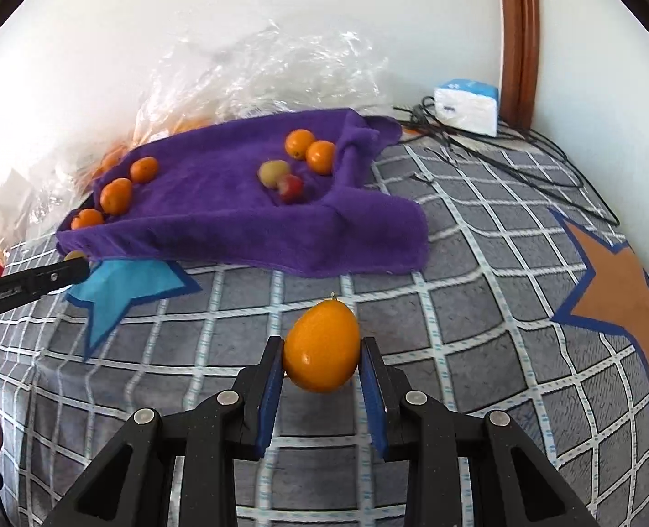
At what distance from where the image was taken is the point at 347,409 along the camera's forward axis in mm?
118

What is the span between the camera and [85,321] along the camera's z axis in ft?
0.547

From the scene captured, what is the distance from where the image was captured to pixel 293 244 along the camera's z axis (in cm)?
16.7

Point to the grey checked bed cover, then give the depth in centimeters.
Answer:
(453, 310), 14.0 centimeters

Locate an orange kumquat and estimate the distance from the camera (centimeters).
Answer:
[322,351], 10.1 centimeters

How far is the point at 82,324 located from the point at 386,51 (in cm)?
48.6

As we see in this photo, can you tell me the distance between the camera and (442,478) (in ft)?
0.146

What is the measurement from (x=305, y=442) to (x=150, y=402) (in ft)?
0.295

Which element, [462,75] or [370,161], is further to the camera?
[462,75]

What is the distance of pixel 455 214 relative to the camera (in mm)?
181

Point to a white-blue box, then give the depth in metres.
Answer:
[467, 104], 0.292 metres

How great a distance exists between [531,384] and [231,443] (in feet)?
0.410

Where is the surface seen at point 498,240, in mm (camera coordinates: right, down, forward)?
(123, -17, 172)

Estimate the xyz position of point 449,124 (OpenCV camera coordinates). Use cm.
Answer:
(17.2, -19.3, 32.6)

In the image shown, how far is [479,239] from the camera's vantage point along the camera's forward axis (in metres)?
0.169

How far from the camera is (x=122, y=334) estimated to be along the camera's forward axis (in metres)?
0.157

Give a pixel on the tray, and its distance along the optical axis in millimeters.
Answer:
[234, 241], 177 millimeters

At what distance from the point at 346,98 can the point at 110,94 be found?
0.469m

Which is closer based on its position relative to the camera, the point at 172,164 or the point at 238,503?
the point at 238,503

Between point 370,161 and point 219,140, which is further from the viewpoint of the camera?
point 219,140

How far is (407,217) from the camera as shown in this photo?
0.158m
